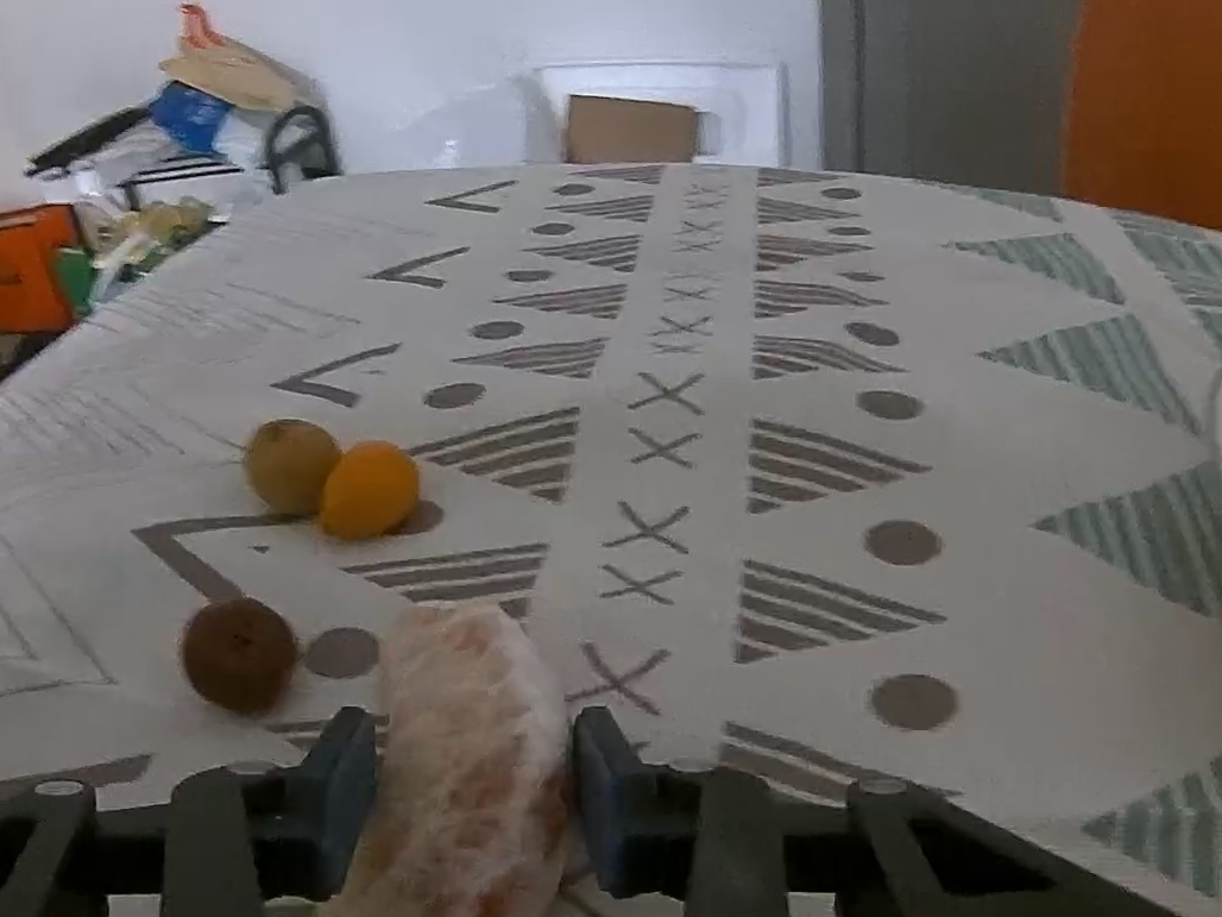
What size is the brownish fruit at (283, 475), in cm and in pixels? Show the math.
True size ≈ 2.5 cm
Endpoints: (271, 507), (306, 422)
Apparent size = sqrt((306 - 271)^2 + (507 - 422)^2) = 92 px
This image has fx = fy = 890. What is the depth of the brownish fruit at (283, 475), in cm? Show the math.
Distance = focal length * true size / apparent size = 890 * 2.5 / 92 = 24.2 cm
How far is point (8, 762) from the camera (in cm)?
18.7
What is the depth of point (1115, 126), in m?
0.44
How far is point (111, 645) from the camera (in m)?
0.21
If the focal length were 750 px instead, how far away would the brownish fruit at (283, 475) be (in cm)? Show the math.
Distance = focal length * true size / apparent size = 750 * 2.5 / 92 = 20.4 cm
